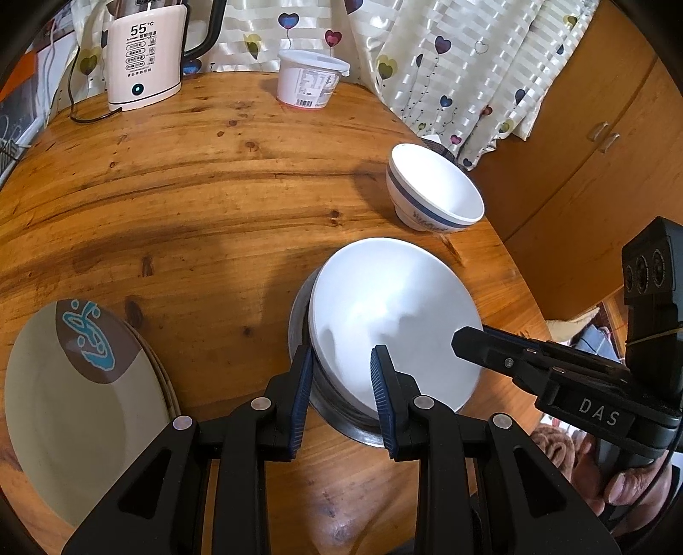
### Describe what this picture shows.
A black gripper reaches over a table holding bowls, a stack of plates, a small tub and an electric appliance, with a heart-patterned curtain behind.

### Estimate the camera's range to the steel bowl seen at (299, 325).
~140 millimetres

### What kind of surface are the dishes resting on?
They are on a wooden table with visible grain and knots.

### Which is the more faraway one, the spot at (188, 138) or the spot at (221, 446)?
the spot at (188, 138)

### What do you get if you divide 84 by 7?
It is 12.

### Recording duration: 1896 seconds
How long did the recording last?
The recording lasted 1896 seconds.

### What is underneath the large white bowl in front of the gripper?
A round silver metal dish is underneath the white bowl.

